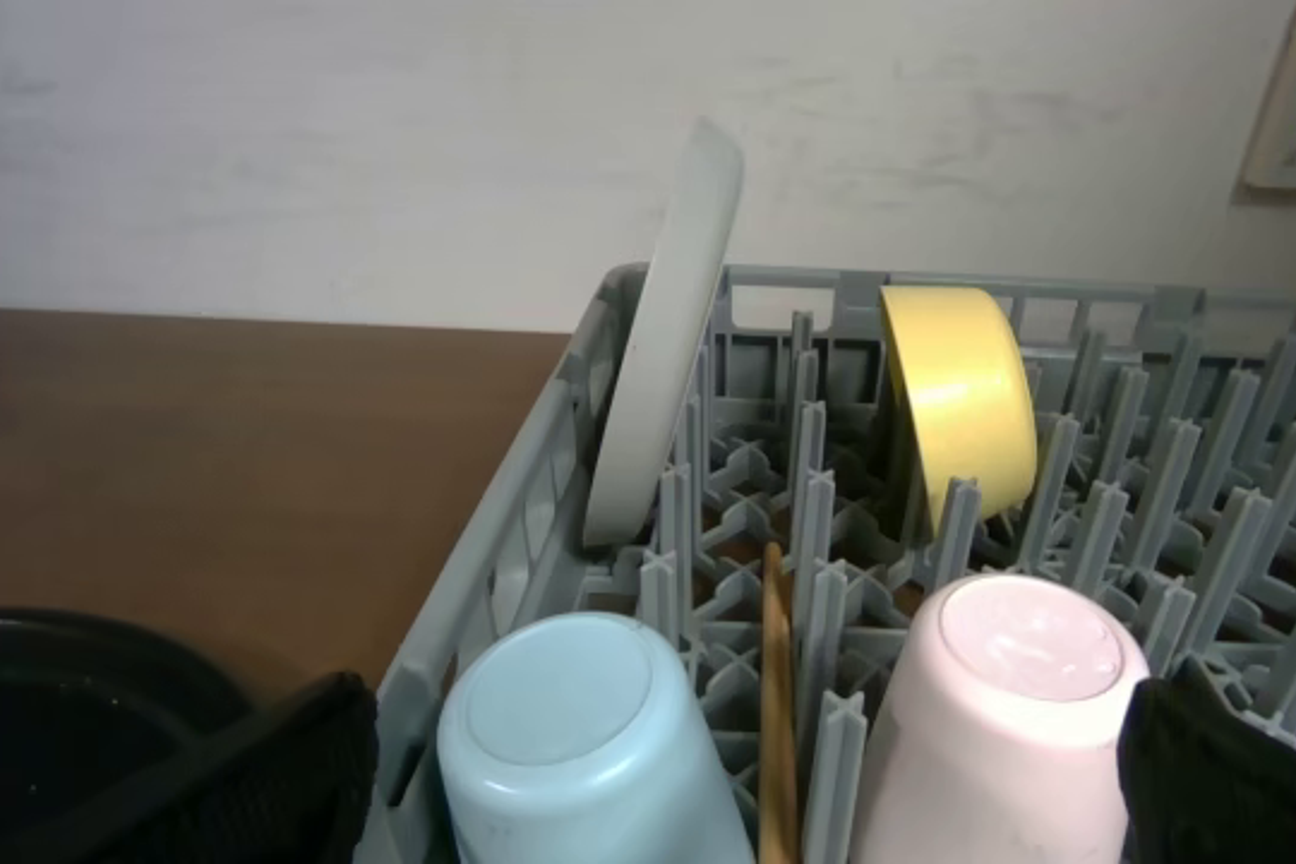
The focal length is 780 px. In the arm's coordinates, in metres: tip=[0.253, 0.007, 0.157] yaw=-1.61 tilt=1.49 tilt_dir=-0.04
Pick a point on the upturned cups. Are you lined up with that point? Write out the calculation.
Upturned cups: at (584, 735)
Where the gripper would land, going straight down: below the image
Error right in the image: about -0.033 m
Error up in the image: about 0.050 m
Image right, in the arm's axes = (cos(yaw), sin(yaw)) = (cos(-1.61), sin(-1.61)) = (-0.039, -0.999)
Image up, in the arm's axes = (-sin(yaw), cos(yaw)) = (0.999, -0.039)
Move = error right * image right + error up * image up = -0.033 * (-0.039, -0.999) + 0.050 * (0.999, -0.039) = (0.051, 0.031) m
New position = tip + move = (0.253, 0.007) + (0.051, 0.031) = (0.304, 0.038) m
Length of the move = sqrt(0.051^2 + 0.031^2) = 0.060 m
Lined up (within 0.02 m)? 0.060 >= 0.02, so no
